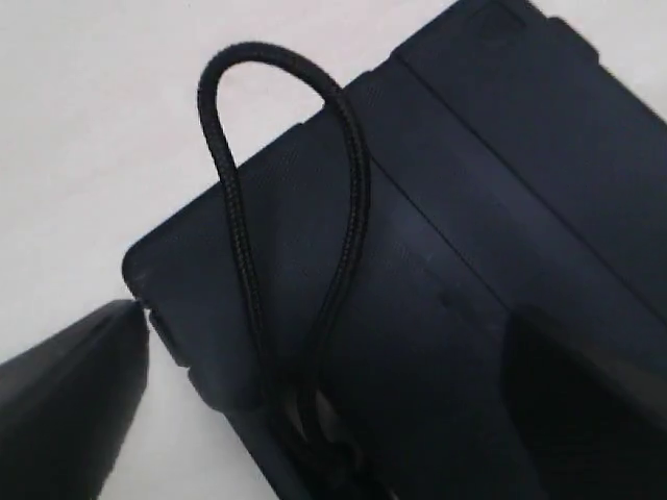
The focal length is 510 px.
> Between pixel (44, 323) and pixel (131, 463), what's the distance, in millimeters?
86 millimeters
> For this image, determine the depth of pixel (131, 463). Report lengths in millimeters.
251 millimeters
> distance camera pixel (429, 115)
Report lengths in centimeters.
20.5 centimeters
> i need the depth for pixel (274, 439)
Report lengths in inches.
7.4 inches
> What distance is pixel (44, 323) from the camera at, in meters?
0.273 meters
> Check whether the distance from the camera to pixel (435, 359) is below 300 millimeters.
yes
